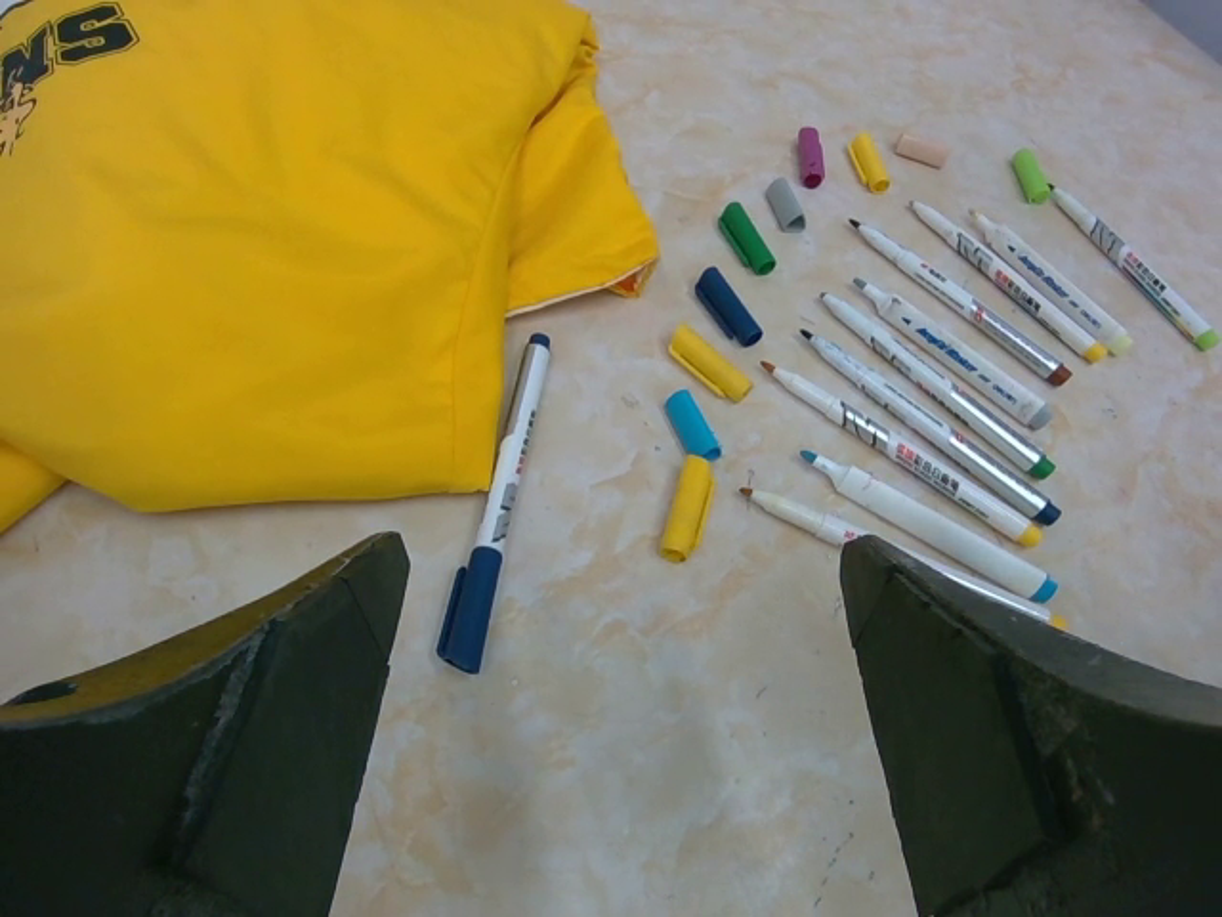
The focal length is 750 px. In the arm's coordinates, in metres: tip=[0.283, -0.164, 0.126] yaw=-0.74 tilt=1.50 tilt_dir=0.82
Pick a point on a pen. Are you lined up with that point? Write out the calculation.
Pen: pixel (468, 612)
Where the gripper would land if lowered straight down: (568, 719)
Offset right in the image ≈ -0.035 m
Offset up in the image ≈ 0.029 m
Image right, in the arm's axes = (cos(yaw), sin(yaw)) = (cos(-0.74), sin(-0.74)) = (0.738, -0.674)
Image up, in the arm's axes = (-sin(yaw), cos(yaw)) = (0.674, 0.738)
Move = offset right * image right + offset up * image up = -0.035 * (0.738, -0.674) + 0.029 * (0.674, 0.738) = (-0.006, 0.045) m
Goal = tip + move = (0.283, -0.164) + (-0.006, 0.045) = (0.277, -0.119) m
Length of the move = sqrt((-0.006)^2 + 0.045^2) = 0.045 m
Lined up (within 0.02 m)? 0.045 >= 0.02, so no
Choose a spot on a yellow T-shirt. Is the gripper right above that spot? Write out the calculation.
Yellow T-shirt: pixel (281, 211)
Where the gripper would land if lowered straight down: (568, 719)
Offset right in the image ≈ -0.117 m
Offset up in the image ≈ 0.153 m
Image right, in the arm's axes = (cos(yaw), sin(yaw)) = (cos(-0.74), sin(-0.74)) = (0.738, -0.674)
Image up, in the arm's axes = (-sin(yaw), cos(yaw)) = (0.674, 0.738)
Move = offset right * image right + offset up * image up = -0.117 * (0.738, -0.674) + 0.153 * (0.674, 0.738) = (0.017, 0.192) m
Goal = tip + move = (0.283, -0.164) + (0.017, 0.192) = (0.300, 0.028) m
Length of the move = sqrt(0.017^2 + 0.192^2) = 0.193 m
Lined up (within 0.02 m)? 0.193 >= 0.02, so no
